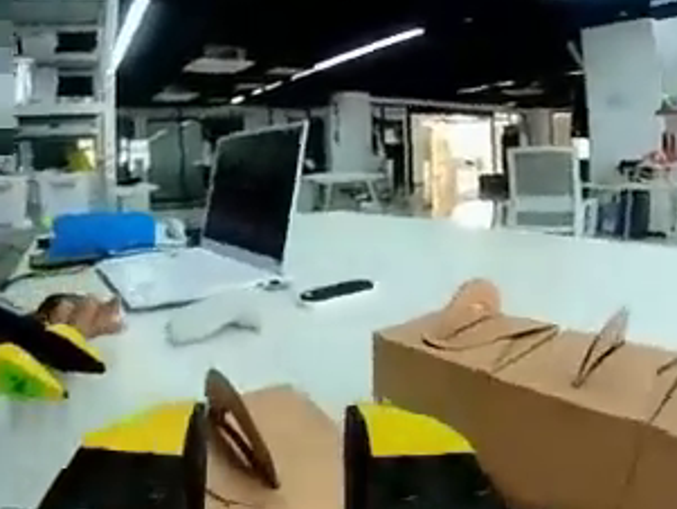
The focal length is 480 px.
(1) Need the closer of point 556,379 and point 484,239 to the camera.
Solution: point 556,379
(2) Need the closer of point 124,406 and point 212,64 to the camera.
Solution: point 124,406
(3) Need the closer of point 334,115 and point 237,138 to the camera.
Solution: point 237,138
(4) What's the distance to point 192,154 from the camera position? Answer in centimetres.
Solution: roughly 552.6 cm
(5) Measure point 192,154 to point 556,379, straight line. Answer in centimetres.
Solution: roughly 577.3 cm
